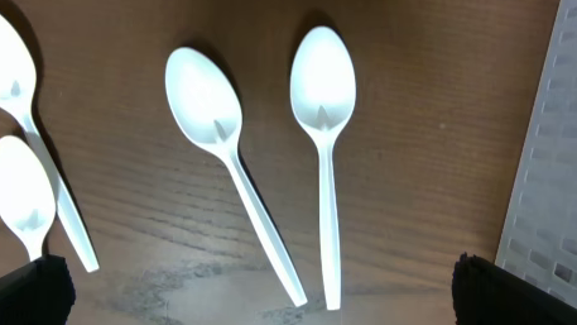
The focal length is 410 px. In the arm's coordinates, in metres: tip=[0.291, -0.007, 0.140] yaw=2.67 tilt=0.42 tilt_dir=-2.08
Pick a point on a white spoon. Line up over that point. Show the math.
White spoon: pixel (19, 181)
Going straight down, the gripper lands at: (250, 182)
Offset right in the image ≈ -0.135 m
Offset up in the image ≈ 0.000 m
Image right, in the arm's axes = (cos(yaw), sin(yaw)) = (cos(2.67), sin(2.67)) = (-0.891, 0.454)
Image up, in the arm's axes = (-sin(yaw), cos(yaw)) = (-0.454, -0.891)
Move = offset right * image right + offset up * image up = -0.135 * (-0.891, 0.454) + 0.000 * (-0.454, -0.891) = (0.120, -0.061) m
Target = tip + move = (0.291, -0.007) + (0.120, -0.061) = (0.411, -0.068) m
Length of the move = sqrt(0.120^2 + (-0.061)^2) = 0.135 m
Already lined up (within 0.02 m)? 0.135 >= 0.02, so no
